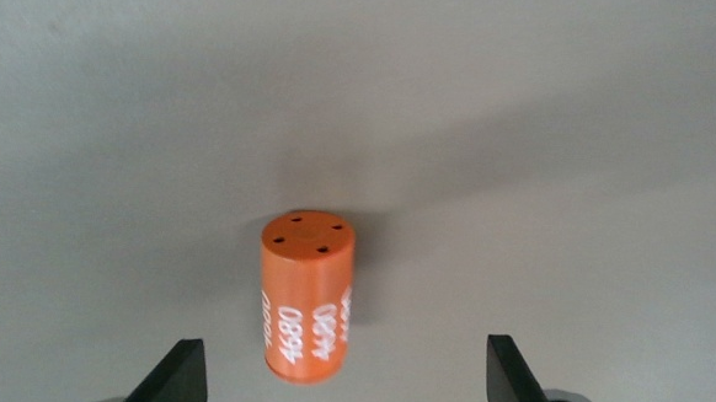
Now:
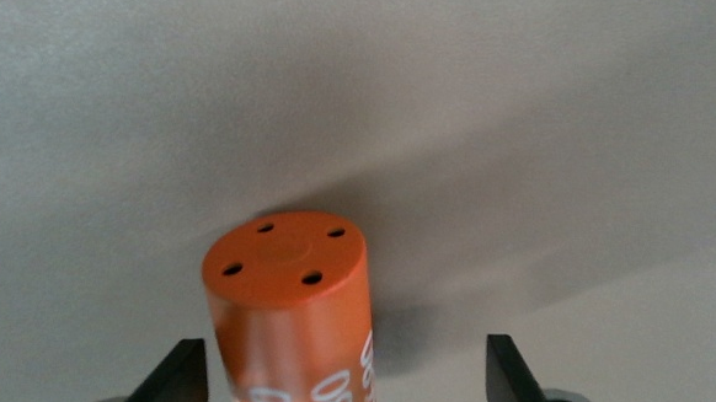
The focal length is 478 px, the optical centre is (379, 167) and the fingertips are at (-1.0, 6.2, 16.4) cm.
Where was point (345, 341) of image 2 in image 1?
[335, 288]
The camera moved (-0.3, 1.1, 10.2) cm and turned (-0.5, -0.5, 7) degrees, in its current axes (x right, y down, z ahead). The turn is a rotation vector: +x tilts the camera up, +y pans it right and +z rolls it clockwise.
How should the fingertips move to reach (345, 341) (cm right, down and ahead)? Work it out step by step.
Match in image 1: (335, 288)
Lens distortion: small
Corrected for the turn = (335, 288) rotated by (0.5, 0.5, -7) degrees = (354, 288)
Disparity in y = 288 - 341 = -53 px
Pixels from centre = 288 - 167 = 121 px
Depth = (focal length · move down - pixels from centre · move ahead) / disparity = (478 · 1.1 - 121 · 10.2) / (-53) = (525.8 - 1234.2) / (-53) = -708.4 / (-53) = 13.4 cm
Right of the camera = (x - centre x) · depth / focal length = (345 - 379) · 13.4 / 478 = -1.0 cm
Down from the camera = (y - centre y) · depth / focal length = (341 - 167) · 13.4 / 478 = 4.9 cm
Offset = (right, down, depth) - fingertips = (-1.0, 4.9, 13.4) - (-1.0, 6.2, 16.4) = (0.0, -1.3, -3.0) cm
Between the fingers? maybe
